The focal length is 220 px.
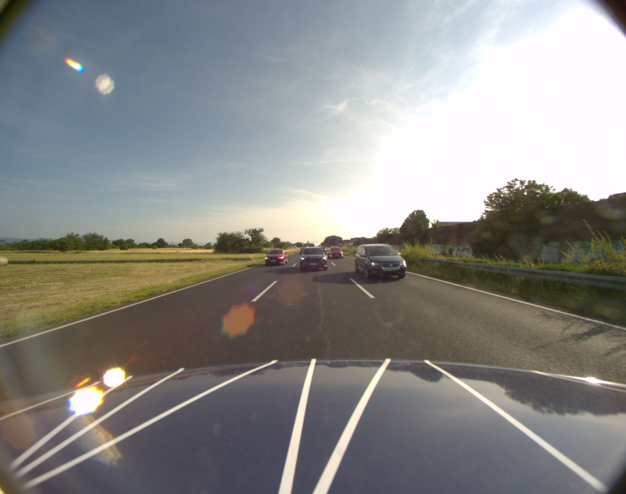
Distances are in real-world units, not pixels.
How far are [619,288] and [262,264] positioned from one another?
21.7 meters

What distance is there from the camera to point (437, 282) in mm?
9336

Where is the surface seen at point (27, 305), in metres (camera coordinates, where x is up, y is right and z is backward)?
(-2.47, -12.71, -9.75)

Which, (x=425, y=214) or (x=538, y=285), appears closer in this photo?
(x=538, y=285)

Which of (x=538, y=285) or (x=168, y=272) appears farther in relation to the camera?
(x=168, y=272)

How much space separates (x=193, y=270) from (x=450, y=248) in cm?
4503

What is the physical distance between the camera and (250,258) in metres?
36.7

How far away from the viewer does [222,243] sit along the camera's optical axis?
7453 centimetres

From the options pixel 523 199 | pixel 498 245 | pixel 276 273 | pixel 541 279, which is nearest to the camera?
pixel 541 279

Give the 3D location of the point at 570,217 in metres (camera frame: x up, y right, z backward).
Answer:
(3.51, 28.37, -24.37)

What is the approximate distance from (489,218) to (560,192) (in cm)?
869

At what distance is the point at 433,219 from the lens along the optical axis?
58.9 m

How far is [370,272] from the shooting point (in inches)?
455

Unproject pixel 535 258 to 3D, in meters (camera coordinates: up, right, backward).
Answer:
(-1.19, 29.23, -29.05)

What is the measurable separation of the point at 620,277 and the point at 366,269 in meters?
7.84

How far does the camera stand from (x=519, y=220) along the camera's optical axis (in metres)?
27.1

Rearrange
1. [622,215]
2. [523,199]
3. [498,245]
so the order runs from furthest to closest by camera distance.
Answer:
[498,245] → [523,199] → [622,215]

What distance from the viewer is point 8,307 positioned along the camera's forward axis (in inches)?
369

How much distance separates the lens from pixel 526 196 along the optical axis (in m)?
26.1

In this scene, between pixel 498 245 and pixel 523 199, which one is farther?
pixel 498 245

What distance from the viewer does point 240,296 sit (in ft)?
26.1

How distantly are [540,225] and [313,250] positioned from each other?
32.4m

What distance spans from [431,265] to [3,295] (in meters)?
24.2
